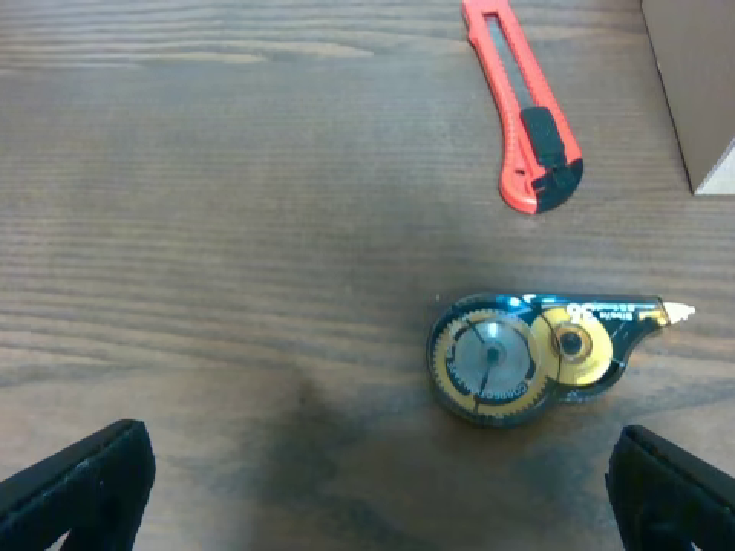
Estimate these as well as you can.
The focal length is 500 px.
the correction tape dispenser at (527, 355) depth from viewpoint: 0.177 meters
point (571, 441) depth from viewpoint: 0.178 meters
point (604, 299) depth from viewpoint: 0.203 meters
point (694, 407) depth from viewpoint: 0.178 meters
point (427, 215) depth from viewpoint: 0.245 meters
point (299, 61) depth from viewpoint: 0.332 meters
